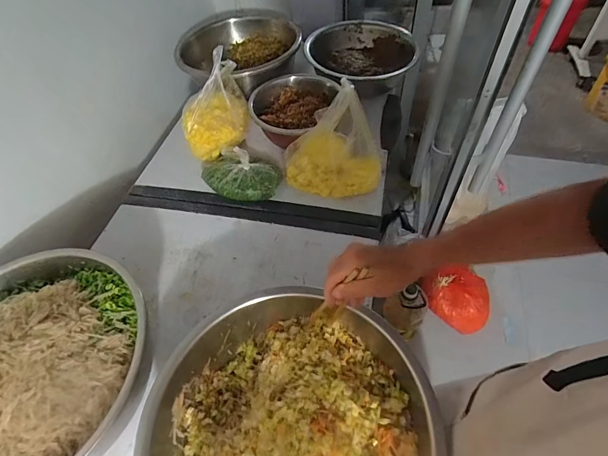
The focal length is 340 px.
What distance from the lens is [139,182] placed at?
2.957 ft

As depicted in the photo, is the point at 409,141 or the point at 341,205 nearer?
the point at 341,205

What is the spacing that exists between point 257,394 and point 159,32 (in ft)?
5.732

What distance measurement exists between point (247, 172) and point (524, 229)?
0.592 meters

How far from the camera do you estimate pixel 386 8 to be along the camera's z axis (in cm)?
236.2

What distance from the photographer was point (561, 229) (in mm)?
402

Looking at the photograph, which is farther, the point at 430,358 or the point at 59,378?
the point at 430,358

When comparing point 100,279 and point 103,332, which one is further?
point 100,279

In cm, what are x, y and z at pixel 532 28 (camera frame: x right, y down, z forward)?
(53.8, -47.1, 79.8)

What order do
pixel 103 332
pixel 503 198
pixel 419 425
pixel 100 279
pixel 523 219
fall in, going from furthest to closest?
pixel 503 198, pixel 100 279, pixel 103 332, pixel 419 425, pixel 523 219

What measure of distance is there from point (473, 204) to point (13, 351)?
1.824 m

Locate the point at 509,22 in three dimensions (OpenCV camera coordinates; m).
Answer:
(0.462, -0.463, 0.764)

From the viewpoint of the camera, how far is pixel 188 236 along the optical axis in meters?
0.792

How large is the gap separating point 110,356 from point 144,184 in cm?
50.3

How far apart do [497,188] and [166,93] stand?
2082 mm

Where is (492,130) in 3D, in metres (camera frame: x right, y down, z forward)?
(0.563, -0.292, 1.012)

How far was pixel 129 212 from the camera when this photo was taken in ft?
2.737

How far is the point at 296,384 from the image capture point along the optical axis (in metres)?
0.486

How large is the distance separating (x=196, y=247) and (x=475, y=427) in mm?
615

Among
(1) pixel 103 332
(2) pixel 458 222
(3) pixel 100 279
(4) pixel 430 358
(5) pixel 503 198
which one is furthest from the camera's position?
(5) pixel 503 198

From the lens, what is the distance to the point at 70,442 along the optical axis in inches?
18.39

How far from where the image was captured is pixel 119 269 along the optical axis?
593mm

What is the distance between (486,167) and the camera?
1.169 meters
